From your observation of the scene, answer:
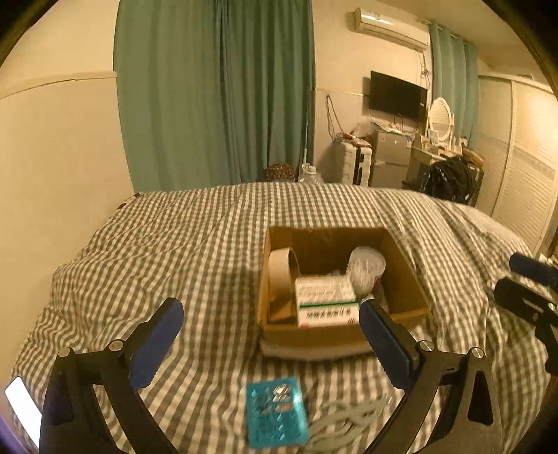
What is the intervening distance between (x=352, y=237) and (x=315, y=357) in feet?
0.693

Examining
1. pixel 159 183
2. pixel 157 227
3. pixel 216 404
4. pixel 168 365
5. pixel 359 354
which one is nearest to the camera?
pixel 216 404

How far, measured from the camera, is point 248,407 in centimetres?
20.7

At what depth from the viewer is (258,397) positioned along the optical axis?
0.715 ft

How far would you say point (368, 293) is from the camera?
30.7cm

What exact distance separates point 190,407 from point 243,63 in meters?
2.476

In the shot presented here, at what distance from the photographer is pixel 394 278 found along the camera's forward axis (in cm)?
30.8

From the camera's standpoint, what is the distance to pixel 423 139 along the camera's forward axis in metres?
1.684

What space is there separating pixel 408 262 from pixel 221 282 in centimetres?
31.8

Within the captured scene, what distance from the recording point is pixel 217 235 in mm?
487

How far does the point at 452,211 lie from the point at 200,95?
1.699 metres

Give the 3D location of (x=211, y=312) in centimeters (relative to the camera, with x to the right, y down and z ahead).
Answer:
(-9.7, 12.1, 33.1)

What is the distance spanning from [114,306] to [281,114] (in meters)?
2.279

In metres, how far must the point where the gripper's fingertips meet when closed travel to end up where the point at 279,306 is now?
0.211

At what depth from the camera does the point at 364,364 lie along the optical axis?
252 millimetres

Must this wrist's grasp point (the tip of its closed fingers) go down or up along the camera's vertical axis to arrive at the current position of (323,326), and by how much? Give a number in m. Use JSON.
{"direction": "down", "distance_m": 0.056}

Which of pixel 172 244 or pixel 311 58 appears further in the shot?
pixel 311 58

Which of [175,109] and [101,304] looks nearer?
[101,304]

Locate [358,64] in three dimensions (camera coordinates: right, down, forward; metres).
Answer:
(0.890, -1.772, 1.513)

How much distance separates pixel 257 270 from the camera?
407mm

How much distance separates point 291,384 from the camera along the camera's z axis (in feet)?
0.753

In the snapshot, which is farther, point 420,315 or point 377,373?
point 377,373

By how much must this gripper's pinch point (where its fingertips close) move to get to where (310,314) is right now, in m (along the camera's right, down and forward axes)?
(0.046, 0.053, 0.105)

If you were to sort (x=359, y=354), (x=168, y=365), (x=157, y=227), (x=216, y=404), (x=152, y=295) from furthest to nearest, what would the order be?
1. (x=157, y=227)
2. (x=152, y=295)
3. (x=359, y=354)
4. (x=168, y=365)
5. (x=216, y=404)

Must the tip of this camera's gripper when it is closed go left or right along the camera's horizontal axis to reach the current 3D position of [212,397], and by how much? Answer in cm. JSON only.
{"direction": "left", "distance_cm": 7.2}

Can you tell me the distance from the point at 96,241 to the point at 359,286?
0.613 metres

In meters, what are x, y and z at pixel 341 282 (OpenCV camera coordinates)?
(0.094, 0.057, 0.271)
